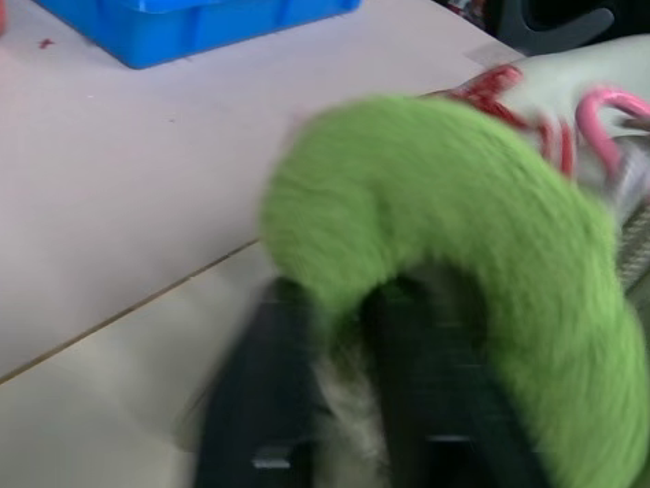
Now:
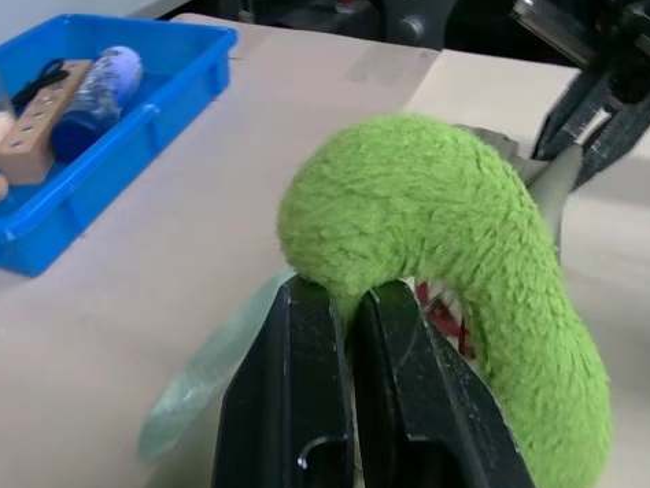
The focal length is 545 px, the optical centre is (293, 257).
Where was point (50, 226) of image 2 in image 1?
[171, 26]
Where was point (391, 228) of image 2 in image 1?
moved
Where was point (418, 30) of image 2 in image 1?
hidden
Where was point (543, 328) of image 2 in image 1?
moved
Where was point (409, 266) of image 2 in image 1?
moved
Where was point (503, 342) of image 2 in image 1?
moved
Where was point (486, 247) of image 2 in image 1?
moved
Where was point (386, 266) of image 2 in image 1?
moved
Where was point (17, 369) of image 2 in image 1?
[94, 130]
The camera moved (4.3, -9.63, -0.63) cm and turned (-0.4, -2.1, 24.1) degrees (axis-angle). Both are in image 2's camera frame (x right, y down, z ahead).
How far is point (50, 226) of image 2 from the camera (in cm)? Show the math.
Same point in image 1: (171, 26)
Lens distortion: small
Without the rotation = (171, 26) rotated by (0.4, 2.1, -24.1) degrees = (107, 89)
Parallax in y = 89 - 226 = -137 px
Pixels from centre = 89 - 257 = -168 px
Depth = (focal length * move down - pixels from centre * move ahead) / parallax = (545 * (-9.63) - (-168) * (-0.63)) / (-137) = (-5248.35 - 105.84) / (-137) = -5354.19 / (-137) = 39.1 cm
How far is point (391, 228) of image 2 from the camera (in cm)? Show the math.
Same point in image 1: it moved, so can't triangulate
Depth by eye: about 8.9 cm
